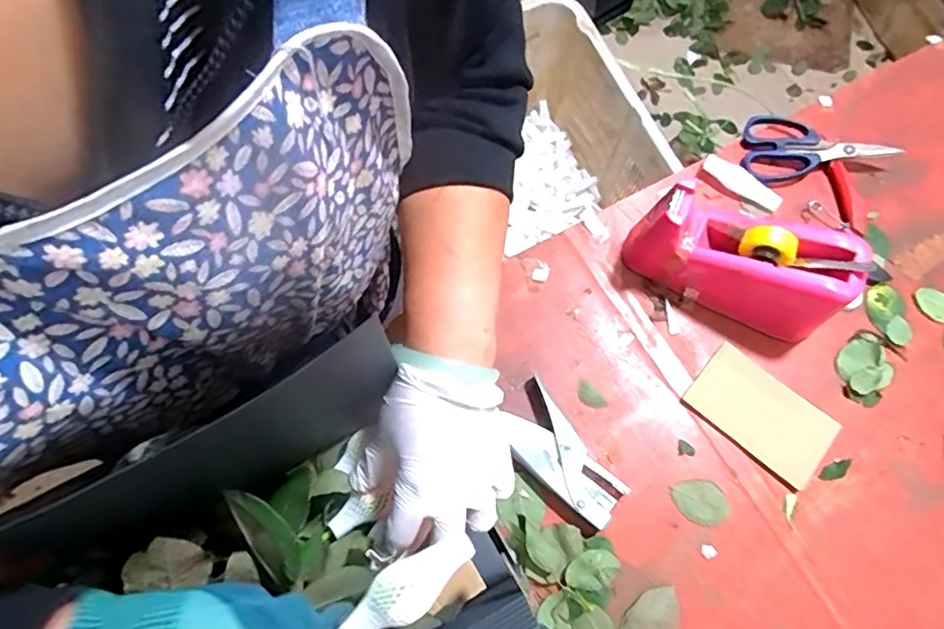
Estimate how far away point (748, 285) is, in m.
0.520
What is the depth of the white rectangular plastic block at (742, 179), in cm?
62.5
